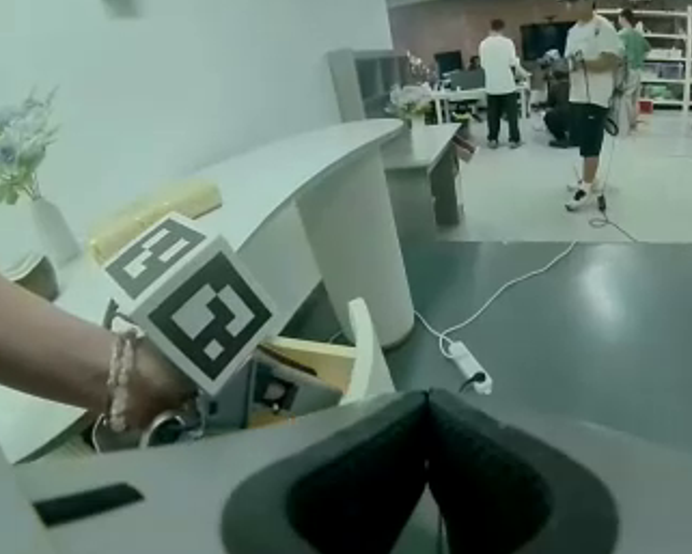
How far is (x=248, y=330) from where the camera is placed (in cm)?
19.3

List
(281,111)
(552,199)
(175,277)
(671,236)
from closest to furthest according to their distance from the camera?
(175,277) < (281,111) < (671,236) < (552,199)

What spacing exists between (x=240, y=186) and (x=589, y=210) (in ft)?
7.723

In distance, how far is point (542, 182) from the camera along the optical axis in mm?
2445

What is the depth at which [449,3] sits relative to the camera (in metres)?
4.003

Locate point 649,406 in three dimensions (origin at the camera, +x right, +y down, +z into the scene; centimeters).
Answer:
(81.9, 40.6, 64.1)

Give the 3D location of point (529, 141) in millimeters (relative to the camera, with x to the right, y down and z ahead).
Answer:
(2275, -1717, 3418)

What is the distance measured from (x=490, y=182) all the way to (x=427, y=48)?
349.7cm

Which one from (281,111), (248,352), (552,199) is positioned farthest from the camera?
(552,199)

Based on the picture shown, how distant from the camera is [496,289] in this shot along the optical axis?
4.071ft

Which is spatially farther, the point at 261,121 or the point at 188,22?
the point at 261,121

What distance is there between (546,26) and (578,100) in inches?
135.01

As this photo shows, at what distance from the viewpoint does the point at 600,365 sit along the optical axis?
81.1 cm

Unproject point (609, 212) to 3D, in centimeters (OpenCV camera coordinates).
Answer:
(186.9, -43.0, 180.0)

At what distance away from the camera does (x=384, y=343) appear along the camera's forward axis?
1.161m

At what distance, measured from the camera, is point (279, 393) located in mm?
236

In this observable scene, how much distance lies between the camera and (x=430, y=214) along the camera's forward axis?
1.675 meters

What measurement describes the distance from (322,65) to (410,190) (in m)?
0.768

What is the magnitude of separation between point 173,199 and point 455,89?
164.52 inches

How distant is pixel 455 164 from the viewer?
2.134 m

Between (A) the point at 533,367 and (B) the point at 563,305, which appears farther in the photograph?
(B) the point at 563,305

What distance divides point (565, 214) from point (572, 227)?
19.8 cm
